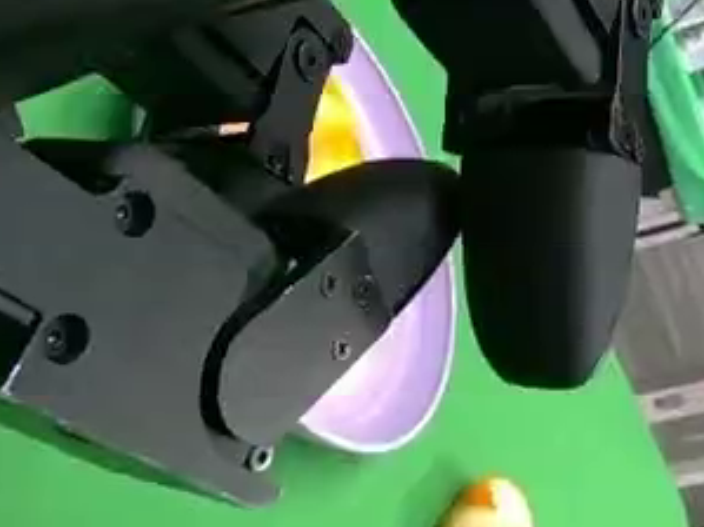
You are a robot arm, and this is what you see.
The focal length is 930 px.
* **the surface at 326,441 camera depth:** 32.7 centimetres
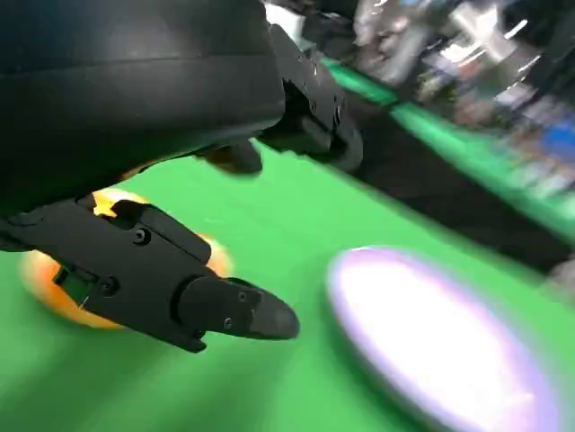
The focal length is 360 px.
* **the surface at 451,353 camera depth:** 26.1 centimetres
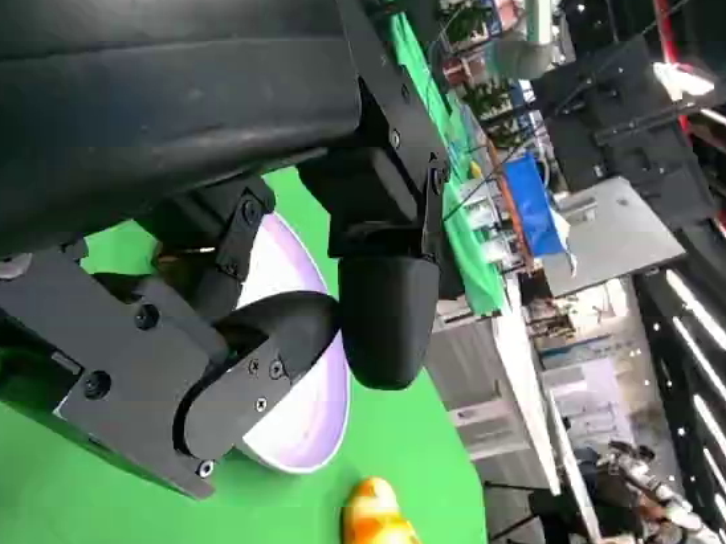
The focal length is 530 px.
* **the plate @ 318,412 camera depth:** 38.4 centimetres
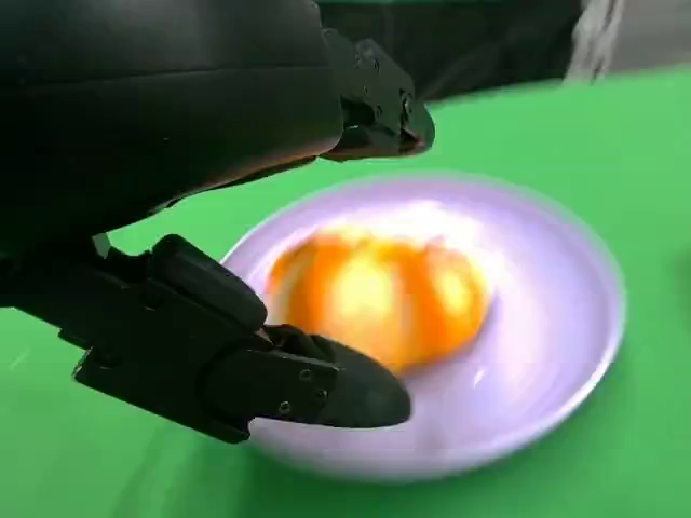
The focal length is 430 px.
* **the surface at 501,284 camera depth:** 22.8 centimetres
